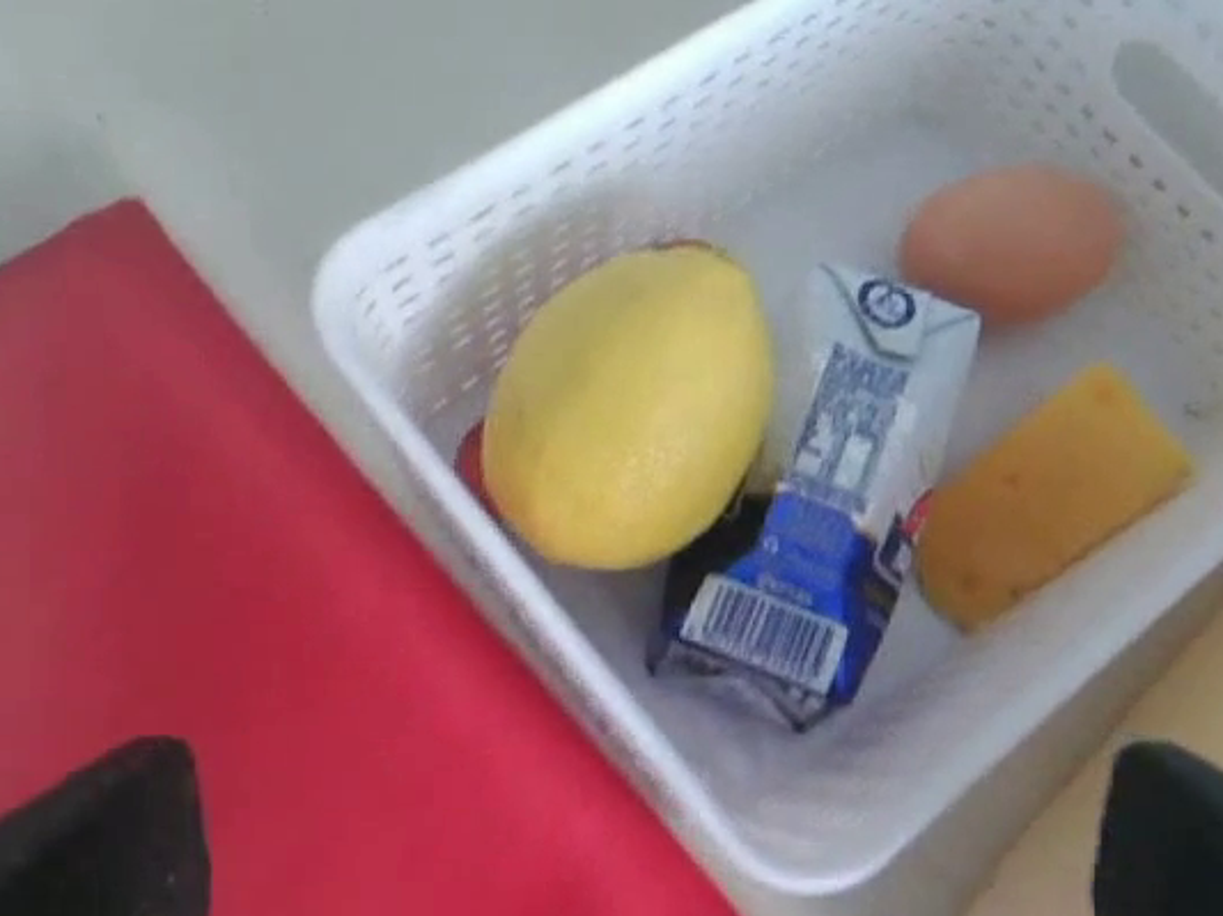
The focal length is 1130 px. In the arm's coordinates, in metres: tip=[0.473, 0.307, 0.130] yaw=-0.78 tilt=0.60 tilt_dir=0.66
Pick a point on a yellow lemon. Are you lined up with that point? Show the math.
Yellow lemon: pixel (632, 400)
Spot straight below the gripper: (584, 801)
Gap right in the picture ≈ 0.003 m
Gap up in the picture ≈ 0.075 m
Picture right, in the arm's axes = (cos(yaw), sin(yaw)) = (cos(-0.78), sin(-0.78)) = (0.711, -0.703)
Picture up, in the arm's axes = (-sin(yaw), cos(yaw)) = (0.703, 0.711)
Move = gap right · picture right + gap up · picture up = 0.003 · (0.711, -0.703) + 0.075 · (0.703, 0.711) = (0.055, 0.051) m
Goal = tip + move = (0.473, 0.307) + (0.055, 0.051) = (0.528, 0.358) m
Length of the move = √(0.055² + 0.051²) = 0.075 m
Lined up (within 0.02 m)? 0.075 ≥ 0.02, so no
